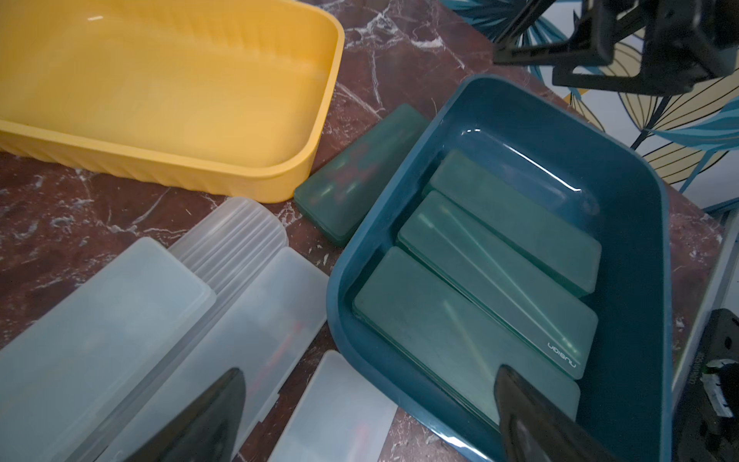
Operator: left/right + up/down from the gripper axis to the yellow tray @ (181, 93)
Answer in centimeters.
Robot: It's 22.8cm left and 8.4cm up.
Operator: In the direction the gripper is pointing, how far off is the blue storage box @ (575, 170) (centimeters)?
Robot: Looks like 27.7cm.
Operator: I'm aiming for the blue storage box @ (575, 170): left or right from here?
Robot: Right, judging by the image.
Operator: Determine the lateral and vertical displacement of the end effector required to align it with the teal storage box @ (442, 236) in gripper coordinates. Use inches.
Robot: The gripper should go 2.9in right and 1.4in down.
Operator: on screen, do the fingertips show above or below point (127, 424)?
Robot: In the image, the fingertips are above point (127, 424).
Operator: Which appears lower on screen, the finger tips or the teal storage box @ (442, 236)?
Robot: The finger tips are lower in the photo.
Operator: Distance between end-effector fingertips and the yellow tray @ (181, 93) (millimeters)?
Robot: 377mm from the fingertips.
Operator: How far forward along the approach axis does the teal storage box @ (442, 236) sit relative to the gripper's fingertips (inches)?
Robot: Approx. 6.6in.
